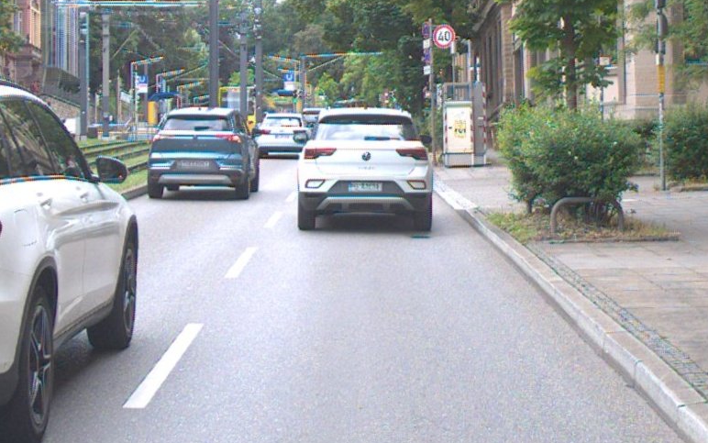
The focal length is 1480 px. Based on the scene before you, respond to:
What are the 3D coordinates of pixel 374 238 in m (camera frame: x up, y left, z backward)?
(-0.20, -0.25, -18.03)

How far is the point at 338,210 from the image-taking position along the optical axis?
18.5 metres

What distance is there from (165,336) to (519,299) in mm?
3357

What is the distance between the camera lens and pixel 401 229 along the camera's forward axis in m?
19.5

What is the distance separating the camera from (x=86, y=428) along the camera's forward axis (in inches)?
287

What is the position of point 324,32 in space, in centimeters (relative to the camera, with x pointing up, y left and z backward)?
(732, 120, -5986)

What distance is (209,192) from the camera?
28.5 meters

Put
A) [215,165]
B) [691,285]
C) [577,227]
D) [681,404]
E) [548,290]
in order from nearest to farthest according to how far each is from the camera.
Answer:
[681,404]
[691,285]
[548,290]
[577,227]
[215,165]

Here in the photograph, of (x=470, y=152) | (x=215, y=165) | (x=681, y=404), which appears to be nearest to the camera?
(x=681, y=404)

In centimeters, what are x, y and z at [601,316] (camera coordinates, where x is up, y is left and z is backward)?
(-61, -167, -1001)

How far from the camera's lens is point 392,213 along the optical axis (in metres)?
18.8

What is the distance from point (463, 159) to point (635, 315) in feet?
91.1

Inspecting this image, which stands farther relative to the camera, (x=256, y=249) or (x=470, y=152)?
(x=470, y=152)

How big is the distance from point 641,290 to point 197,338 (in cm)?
352

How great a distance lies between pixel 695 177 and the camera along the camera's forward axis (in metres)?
24.2

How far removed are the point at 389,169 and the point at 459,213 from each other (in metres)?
4.37

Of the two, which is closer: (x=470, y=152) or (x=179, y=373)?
(x=179, y=373)

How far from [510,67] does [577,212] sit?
37.2 m

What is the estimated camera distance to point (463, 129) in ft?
124

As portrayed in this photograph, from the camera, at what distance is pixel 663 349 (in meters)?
8.63

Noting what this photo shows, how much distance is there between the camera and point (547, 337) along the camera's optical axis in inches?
404

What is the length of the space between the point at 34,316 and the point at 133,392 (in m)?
1.73

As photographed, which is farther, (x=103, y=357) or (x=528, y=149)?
(x=528, y=149)
